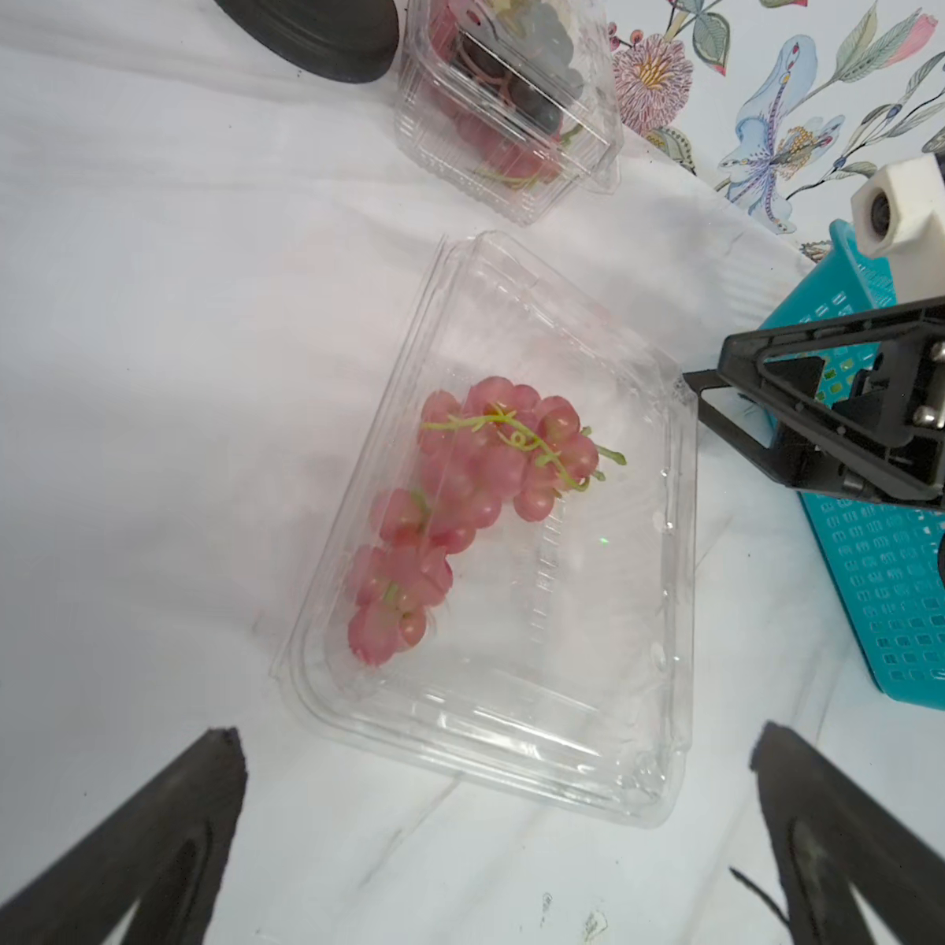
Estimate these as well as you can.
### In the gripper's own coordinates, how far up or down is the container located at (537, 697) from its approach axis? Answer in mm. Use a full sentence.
The up/down move of the end effector in its own frame that lines it up with the container located at (537, 697) is 96 mm down.

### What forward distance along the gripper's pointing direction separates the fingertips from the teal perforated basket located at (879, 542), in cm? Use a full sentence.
For the fingertips to be even with the teal perforated basket located at (879, 542), the arm must advance 24.2 cm.

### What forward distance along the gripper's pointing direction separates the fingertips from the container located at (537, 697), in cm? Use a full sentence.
For the fingertips to be even with the container located at (537, 697), the arm must advance 9.5 cm.

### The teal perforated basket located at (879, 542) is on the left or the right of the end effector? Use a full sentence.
The lateral correction needed for the teal perforated basket located at (879, 542) is to the right.

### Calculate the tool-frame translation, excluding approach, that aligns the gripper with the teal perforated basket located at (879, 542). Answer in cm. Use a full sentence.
Aligning the claw with the teal perforated basket located at (879, 542) in the gripper's frame takes 26.3 cm to the right and 12.7 cm down.

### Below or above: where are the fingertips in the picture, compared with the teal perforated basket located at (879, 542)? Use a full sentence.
In the picture, the fingertips are below the teal perforated basket located at (879, 542).

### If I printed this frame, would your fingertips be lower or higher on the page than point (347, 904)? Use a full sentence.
In the frame, the fingertips appear higher than point (347, 904).

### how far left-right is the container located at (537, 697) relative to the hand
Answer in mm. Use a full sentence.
I need to move sideways to line up with the container located at (537, 697), and the move is 15 mm to the right.

